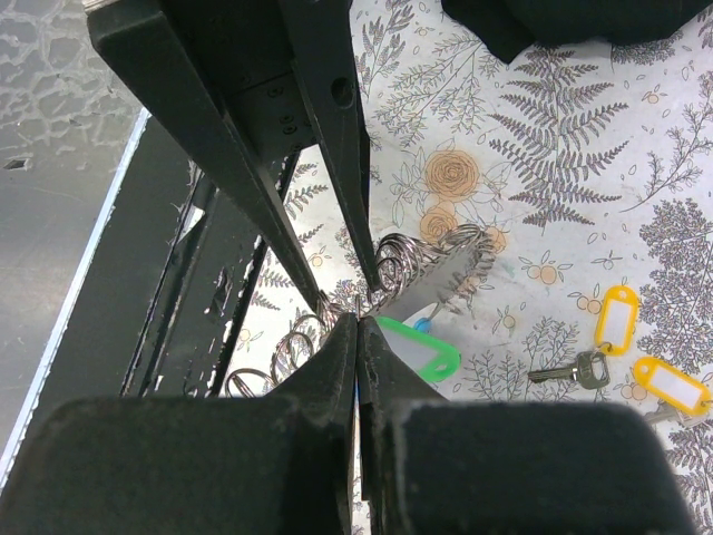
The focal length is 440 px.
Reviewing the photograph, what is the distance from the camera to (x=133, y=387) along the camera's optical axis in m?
0.31

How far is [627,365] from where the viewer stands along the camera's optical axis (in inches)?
11.26

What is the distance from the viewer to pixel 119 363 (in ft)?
1.01

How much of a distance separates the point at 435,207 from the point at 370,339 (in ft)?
0.70

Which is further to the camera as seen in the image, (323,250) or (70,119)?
(70,119)

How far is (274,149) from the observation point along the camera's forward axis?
0.631ft

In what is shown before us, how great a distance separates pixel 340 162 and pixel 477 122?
20.7 centimetres

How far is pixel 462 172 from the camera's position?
31.9 cm

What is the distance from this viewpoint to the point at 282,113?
0.564ft

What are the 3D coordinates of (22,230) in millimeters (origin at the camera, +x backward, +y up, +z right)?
(-333, 33, -261)

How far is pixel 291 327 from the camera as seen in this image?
12.10 inches

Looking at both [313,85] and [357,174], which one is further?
[357,174]

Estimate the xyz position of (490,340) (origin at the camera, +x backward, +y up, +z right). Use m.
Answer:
(-0.295, -0.046, 0.088)

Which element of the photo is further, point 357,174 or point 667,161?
point 667,161

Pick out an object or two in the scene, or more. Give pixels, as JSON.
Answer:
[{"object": "green key tag", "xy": [421, 349]}]

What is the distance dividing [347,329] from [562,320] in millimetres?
219

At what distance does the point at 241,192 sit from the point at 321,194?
6.78 inches

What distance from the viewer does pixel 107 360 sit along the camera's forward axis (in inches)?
12.17
